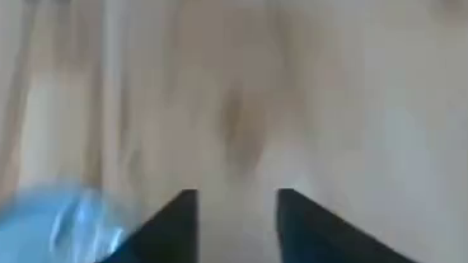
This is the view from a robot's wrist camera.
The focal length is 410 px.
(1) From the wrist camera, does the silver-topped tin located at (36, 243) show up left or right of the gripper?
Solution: left
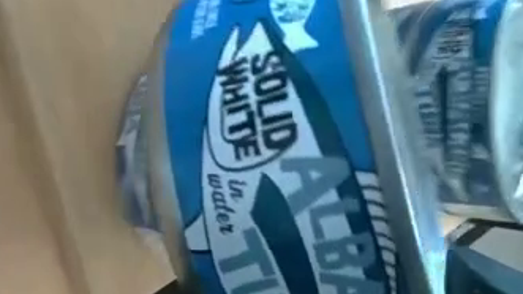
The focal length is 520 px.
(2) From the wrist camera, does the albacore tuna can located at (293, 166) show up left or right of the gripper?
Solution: left
